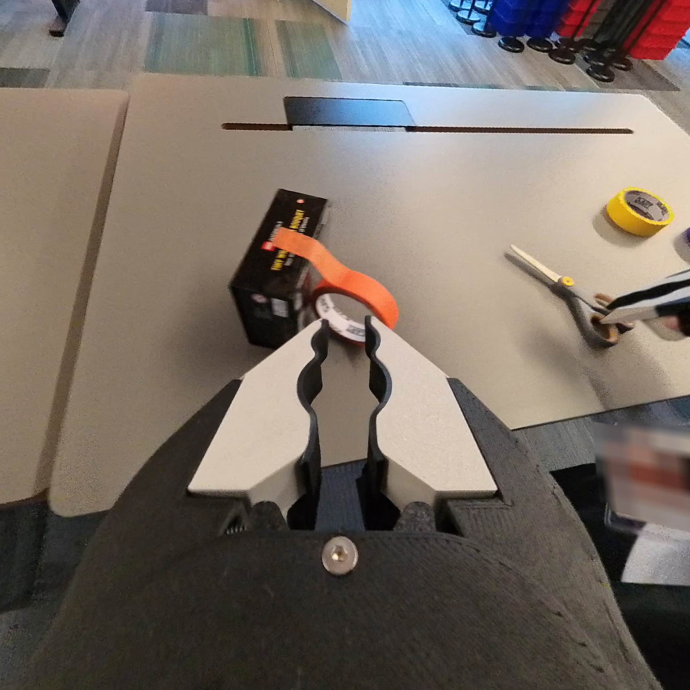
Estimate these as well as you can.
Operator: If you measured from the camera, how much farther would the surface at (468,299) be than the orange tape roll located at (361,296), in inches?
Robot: by 5.3 in
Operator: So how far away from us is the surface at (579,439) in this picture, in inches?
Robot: About 43.9 in.
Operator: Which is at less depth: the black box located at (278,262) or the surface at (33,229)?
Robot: Going with the black box located at (278,262).
